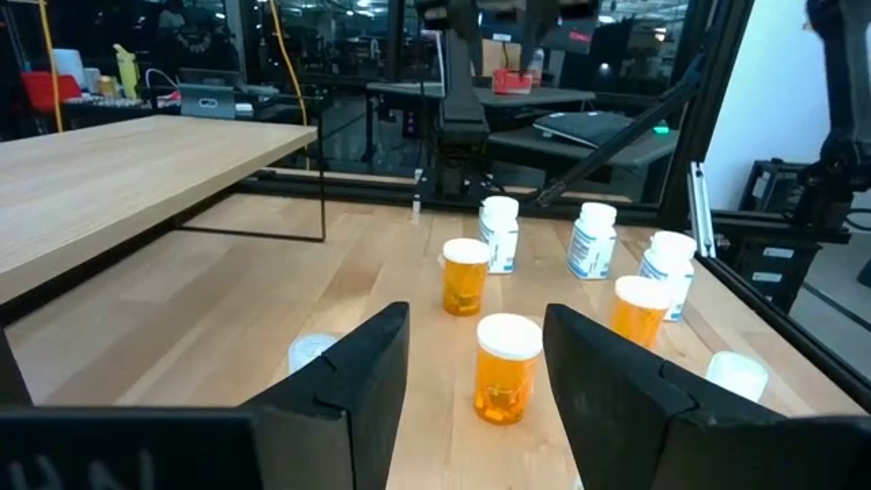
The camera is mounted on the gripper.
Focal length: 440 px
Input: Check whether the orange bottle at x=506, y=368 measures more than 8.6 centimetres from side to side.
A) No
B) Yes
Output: A)
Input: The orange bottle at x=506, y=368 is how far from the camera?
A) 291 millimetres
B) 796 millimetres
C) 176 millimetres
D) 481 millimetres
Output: A)
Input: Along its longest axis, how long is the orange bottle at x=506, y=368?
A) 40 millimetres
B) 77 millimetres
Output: B)
